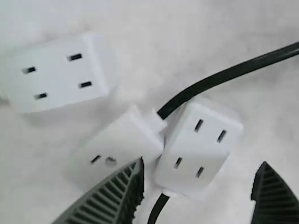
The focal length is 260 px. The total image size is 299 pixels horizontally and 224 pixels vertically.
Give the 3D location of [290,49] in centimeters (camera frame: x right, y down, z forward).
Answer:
(5.9, -2.6, 10.8)

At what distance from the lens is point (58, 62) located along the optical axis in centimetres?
11.2

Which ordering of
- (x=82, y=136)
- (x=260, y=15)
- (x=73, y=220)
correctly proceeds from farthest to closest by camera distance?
1. (x=82, y=136)
2. (x=260, y=15)
3. (x=73, y=220)

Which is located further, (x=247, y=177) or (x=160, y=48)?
(x=247, y=177)

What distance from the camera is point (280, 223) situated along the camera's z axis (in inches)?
3.39

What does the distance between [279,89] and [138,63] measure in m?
0.068

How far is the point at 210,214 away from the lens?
6.12 inches

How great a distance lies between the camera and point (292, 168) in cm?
14.2

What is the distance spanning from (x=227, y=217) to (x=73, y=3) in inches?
5.61

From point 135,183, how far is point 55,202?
0.070 meters

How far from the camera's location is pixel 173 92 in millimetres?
123

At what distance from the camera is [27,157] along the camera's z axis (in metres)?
0.141

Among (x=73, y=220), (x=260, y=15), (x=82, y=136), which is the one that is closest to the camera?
(x=73, y=220)

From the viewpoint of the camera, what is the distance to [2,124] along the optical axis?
0.437 feet

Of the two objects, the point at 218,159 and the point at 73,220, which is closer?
the point at 73,220

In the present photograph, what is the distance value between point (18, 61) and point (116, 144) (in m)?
0.057

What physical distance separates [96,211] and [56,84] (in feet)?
0.191

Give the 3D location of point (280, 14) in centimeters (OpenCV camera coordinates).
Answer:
(5.5, -4.1, 10.8)

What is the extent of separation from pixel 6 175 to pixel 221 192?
0.123 m

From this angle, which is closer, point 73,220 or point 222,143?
point 73,220

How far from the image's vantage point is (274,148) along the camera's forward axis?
0.446 feet

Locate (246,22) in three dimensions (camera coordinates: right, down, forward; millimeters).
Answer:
(41, -38, 110)

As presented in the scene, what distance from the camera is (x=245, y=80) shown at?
0.396 ft
